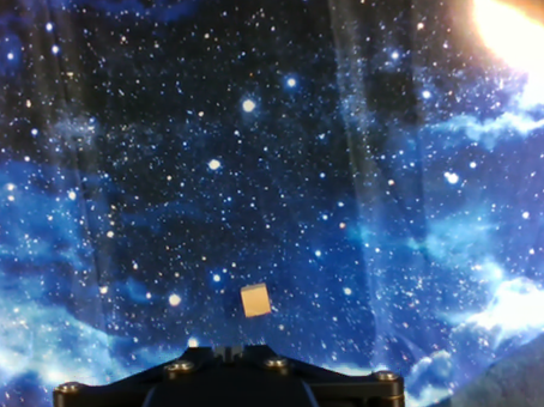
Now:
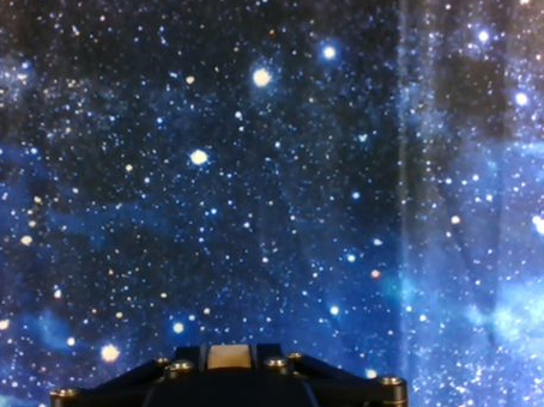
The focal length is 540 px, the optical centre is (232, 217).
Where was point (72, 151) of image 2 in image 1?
[131, 172]
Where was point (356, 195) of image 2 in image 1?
[322, 175]
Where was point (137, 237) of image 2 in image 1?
[181, 223]
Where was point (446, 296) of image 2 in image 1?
[391, 234]
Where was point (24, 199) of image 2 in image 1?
[105, 208]
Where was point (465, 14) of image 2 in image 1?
[380, 42]
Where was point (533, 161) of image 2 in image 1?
[440, 135]
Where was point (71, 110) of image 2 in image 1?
[126, 145]
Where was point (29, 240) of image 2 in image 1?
[112, 234]
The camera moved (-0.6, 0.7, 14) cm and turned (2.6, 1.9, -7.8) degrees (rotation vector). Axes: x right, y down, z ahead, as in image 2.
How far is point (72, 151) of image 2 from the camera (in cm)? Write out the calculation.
In image 1: (131, 172)
Lens distortion: small
Without the rotation = (131, 172) rotated by (-2.6, -1.9, 7.8) degrees = (118, 182)
Shift in x = 118 - 72 = 46 px
Pixels from centre = 118 - 232 = -114 px
Depth = (focal length * move right - pixels from centre * move ahead) / shift = (540 * (-0.6) - (-114) * 14) / 46 = (-324 - (-1596)) / 46 = 1272 / 46 = 27.7 cm
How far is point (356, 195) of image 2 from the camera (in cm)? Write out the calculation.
In image 1: (322, 175)
Lens distortion: small
Without the rotation = (322, 175) rotated by (-2.6, -1.9, 7.8) degrees = (307, 211)
Shift in x = 307 - 356 = -49 px
Pixels from centre = 307 - 232 = 75 px
Depth = (focal length * move right - pixels from centre * move ahead) / shift = (540 * (-0.6) - 75 * 14) / (-49) = (-324 - 1050) / (-49) = -1374 / (-49) = 28.0 cm
